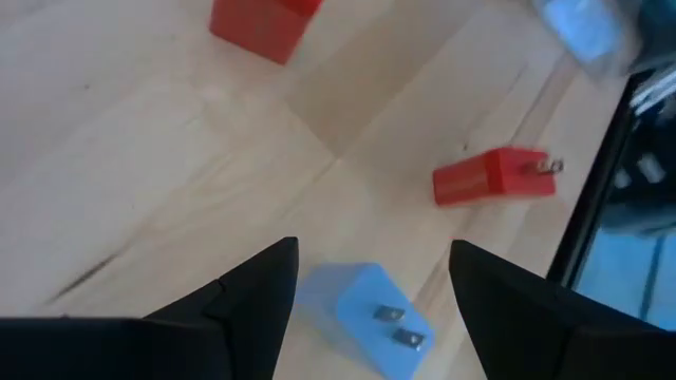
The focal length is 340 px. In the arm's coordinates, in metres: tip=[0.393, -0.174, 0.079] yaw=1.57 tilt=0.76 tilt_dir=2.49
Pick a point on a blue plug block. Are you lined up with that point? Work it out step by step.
Blue plug block: pixel (345, 290)
Going straight down, the gripper lands at: (282, 261)
Error right in the image ≈ 0.006 m
Error up in the image ≈ -0.013 m
Image right, in the arm's axes = (cos(yaw), sin(yaw)) = (cos(1.57), sin(1.57)) = (0.001, 1.000)
Image up, in the arm's axes = (-sin(yaw), cos(yaw)) = (-1.000, 0.001)
Move = error right * image right + error up * image up = 0.006 * (0.001, 1.000) + (-0.013) * (-1.000, 0.001) = (0.013, 0.006) m
Goal = tip + move = (0.393, -0.174) + (0.013, 0.006) = (0.406, -0.168) m
Length of the move = sqrt(0.013^2 + 0.006^2) = 0.014 m
Lined up (within 0.02 m)? 0.014 < 0.02, so yes
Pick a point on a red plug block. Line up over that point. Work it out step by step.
Red plug block: pixel (510, 172)
Going straight down, the gripper lands at: (282, 261)
Error right in the image ≈ 0.107 m
Error up in the image ≈ 0.048 m
Image right, in the arm's axes = (cos(yaw), sin(yaw)) = (cos(1.57), sin(1.57)) = (0.001, 1.000)
Image up, in the arm's axes = (-sin(yaw), cos(yaw)) = (-1.000, 0.001)
Move = error right * image right + error up * image up = 0.107 * (0.001, 1.000) + 0.048 * (-1.000, 0.001) = (-0.048, 0.107) m
Goal = tip + move = (0.393, -0.174) + (-0.048, 0.107) = (0.345, -0.067) m
Length of the move = sqrt((-0.048)^2 + 0.107^2) = 0.117 m
Lined up before the move (within 0.02 m)? 0.117 >= 0.02, so no
